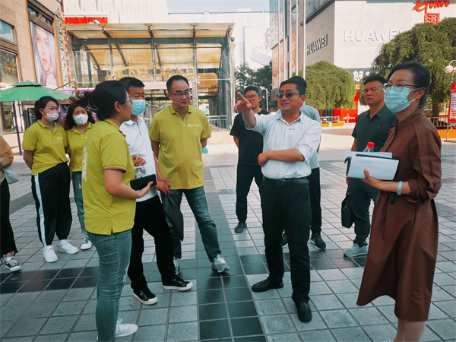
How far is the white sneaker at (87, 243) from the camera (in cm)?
394.0
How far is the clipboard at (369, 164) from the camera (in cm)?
174.0
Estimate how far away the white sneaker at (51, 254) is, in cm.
365.2
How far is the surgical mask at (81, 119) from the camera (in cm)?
369.0
